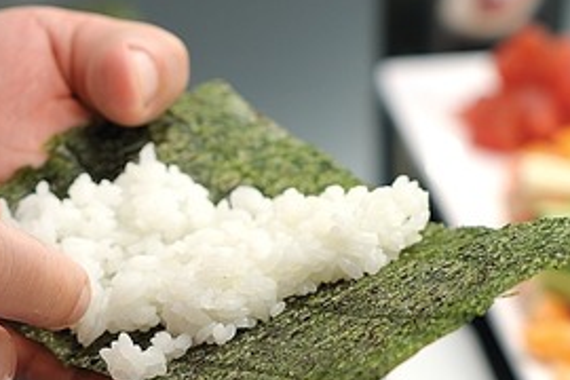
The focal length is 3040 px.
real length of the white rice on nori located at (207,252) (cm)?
11.8
